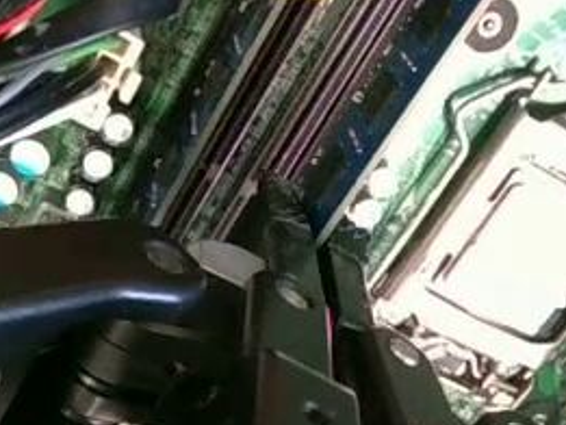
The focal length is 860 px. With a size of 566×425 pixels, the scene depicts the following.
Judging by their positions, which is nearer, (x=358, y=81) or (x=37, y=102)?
(x=37, y=102)

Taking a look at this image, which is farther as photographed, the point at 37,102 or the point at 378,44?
the point at 378,44

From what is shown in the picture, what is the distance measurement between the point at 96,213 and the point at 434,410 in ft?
0.293

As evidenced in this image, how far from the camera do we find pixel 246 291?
124 mm

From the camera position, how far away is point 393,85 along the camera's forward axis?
0.560 ft

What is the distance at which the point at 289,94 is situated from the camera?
0.177m

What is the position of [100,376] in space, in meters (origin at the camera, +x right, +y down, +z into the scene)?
(-0.023, 0.021, 0.108)

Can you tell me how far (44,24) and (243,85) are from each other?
54mm

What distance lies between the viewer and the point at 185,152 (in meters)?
0.165

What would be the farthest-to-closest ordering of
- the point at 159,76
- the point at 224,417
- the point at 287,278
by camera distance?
the point at 159,76 > the point at 287,278 > the point at 224,417

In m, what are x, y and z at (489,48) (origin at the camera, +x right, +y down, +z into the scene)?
(0.041, -0.033, 0.180)

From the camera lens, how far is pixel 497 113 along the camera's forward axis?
0.186 meters

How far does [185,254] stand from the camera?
0.120m

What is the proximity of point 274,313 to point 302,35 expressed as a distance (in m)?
0.073

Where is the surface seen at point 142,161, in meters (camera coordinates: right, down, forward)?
(-0.029, -0.010, 0.175)

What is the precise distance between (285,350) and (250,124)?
0.079m

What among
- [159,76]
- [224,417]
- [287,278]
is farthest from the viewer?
[159,76]

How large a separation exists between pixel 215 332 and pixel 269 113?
73 mm

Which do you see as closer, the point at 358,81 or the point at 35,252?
the point at 35,252

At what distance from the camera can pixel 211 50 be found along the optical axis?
0.166 metres

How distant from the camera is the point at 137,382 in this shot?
0.109 m

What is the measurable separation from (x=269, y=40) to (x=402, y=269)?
61 mm

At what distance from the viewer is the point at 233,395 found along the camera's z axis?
9.7 centimetres
